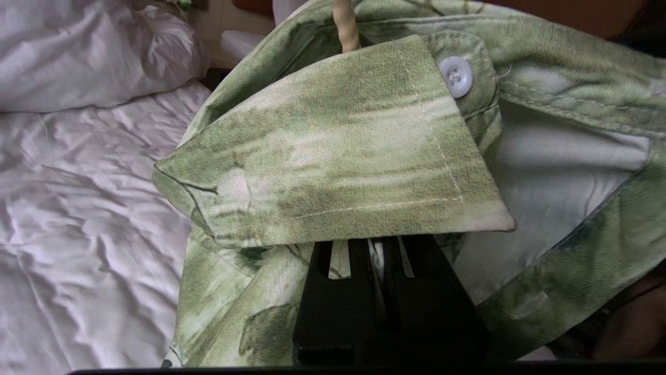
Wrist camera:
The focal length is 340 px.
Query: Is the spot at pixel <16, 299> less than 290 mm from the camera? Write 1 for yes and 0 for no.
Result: 0
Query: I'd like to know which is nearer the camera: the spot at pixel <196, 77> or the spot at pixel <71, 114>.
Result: The spot at pixel <71, 114>.
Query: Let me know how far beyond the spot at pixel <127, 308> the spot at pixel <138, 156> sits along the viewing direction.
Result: Approximately 249 mm.
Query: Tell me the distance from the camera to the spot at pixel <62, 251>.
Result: Approximately 441 mm.
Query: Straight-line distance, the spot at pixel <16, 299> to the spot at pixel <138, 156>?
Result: Approximately 338 mm.
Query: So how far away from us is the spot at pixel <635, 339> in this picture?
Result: Approximately 1015 mm.
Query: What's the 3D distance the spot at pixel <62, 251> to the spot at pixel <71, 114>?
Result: Approximately 406 mm.
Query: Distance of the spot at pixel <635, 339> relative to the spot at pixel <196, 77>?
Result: Approximately 1604 mm.
